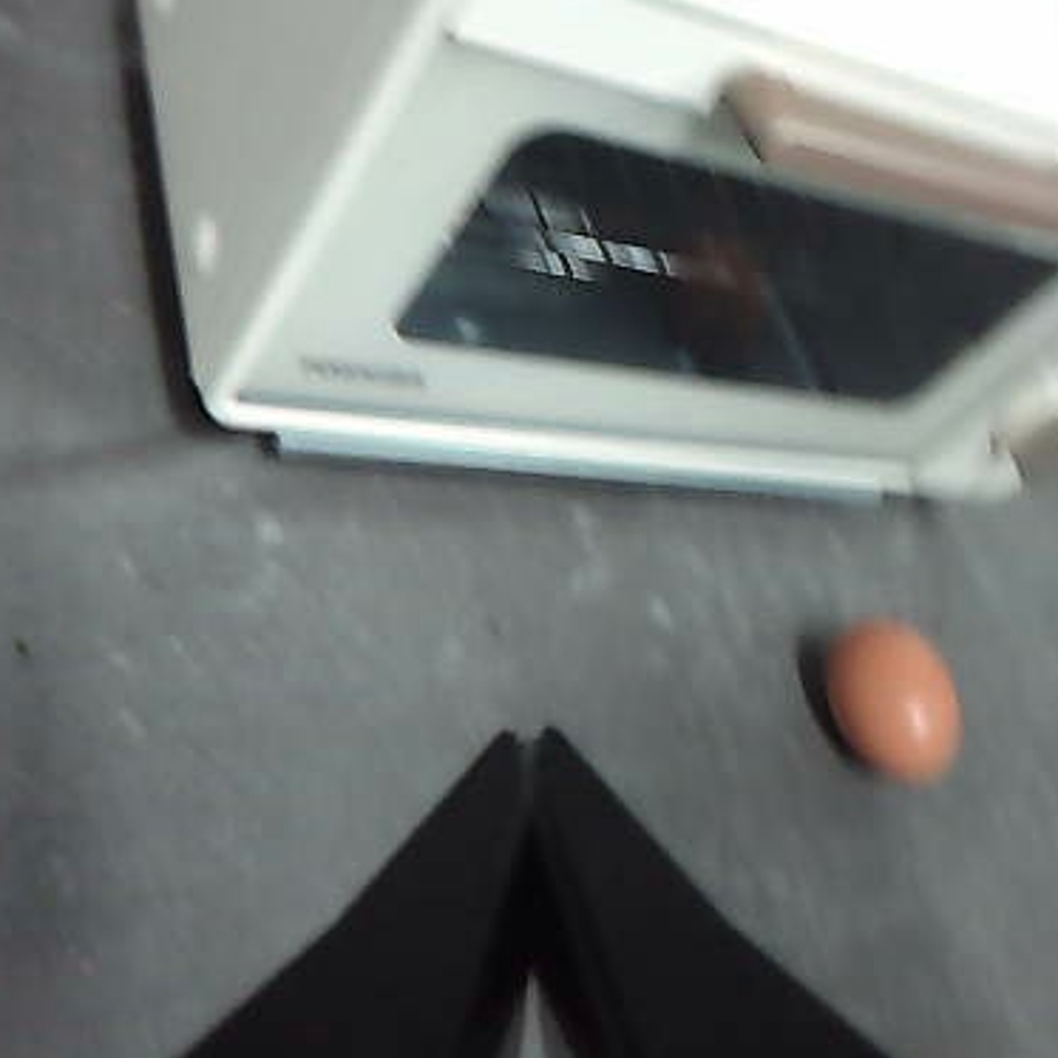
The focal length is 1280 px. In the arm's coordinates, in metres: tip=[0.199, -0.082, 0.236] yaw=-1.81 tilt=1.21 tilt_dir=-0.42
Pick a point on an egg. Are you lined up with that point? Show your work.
Egg: pixel (894, 702)
Spot straight below the gripper: below the picture
Gap right in the picture ≈ 0.235 m
Gap up in the picture ≈ 0.202 m
Picture right, in the arm's axes = (cos(yaw), sin(yaw)) = (cos(-1.81), sin(-1.81)) = (-0.237, -0.972)
Picture up, in the arm's axes = (-sin(yaw), cos(yaw)) = (0.972, -0.237)
Move = gap right × picture right + gap up × picture up = 0.235 × (-0.237, -0.972) + 0.202 × (0.972, -0.237) = (0.141, -0.276) m
Goal = tip + move = (0.199, -0.082) + (0.141, -0.276) = (0.340, -0.358) m
Length of the move = √(0.141² + (-0.276)²) = 0.310 m
Lined up (within 0.02 m)? 0.310 ≥ 0.02, so no
